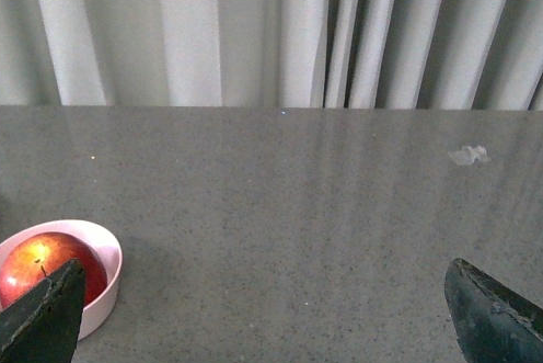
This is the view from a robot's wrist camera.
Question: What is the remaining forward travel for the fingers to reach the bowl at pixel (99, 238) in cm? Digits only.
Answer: 25.2

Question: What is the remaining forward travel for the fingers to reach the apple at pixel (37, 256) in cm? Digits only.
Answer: 17.3

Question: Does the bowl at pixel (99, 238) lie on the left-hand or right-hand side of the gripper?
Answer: left

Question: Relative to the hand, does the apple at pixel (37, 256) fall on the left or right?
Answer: left

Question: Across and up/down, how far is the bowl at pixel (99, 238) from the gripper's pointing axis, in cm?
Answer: left 13.3; down 19.2

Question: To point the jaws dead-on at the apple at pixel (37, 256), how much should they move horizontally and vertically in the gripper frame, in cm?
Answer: left 15.1; down 14.6

